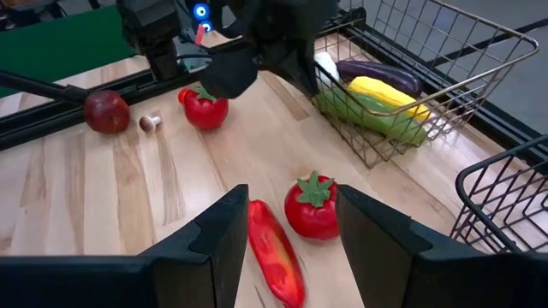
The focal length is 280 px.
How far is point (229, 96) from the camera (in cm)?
26.4
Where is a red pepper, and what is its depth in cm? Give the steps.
Pixel: (269, 240)
Opposite edges: (258, 262), (291, 247)
Apparent size = sqrt((291 - 258)^2 + (262 - 247)^2) = 36 px
Actual size: about 3.7 cm
Depth = focal length * actual size / apparent size = 280 * 3.7 / 36 = 28.8 cm
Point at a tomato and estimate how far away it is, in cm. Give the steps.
Pixel: (309, 208)
Opposite edges: (309, 178), (312, 238)
Apparent size = sqrt((312 - 309)^2 + (238 - 178)^2) = 60 px
Actual size: about 6.0 cm
Depth = focal length * actual size / apparent size = 280 * 6.0 / 60 = 28.0 cm
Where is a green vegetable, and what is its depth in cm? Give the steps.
Pixel: (334, 103)
Opposite edges: (366, 128), (376, 100)
Apparent size = sqrt((376 - 366)^2 + (128 - 100)^2) = 30 px
Actual size: about 4.1 cm
Depth = focal length * actual size / apparent size = 280 * 4.1 / 30 = 38.3 cm
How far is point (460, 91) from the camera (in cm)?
40.8
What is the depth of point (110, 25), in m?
1.149
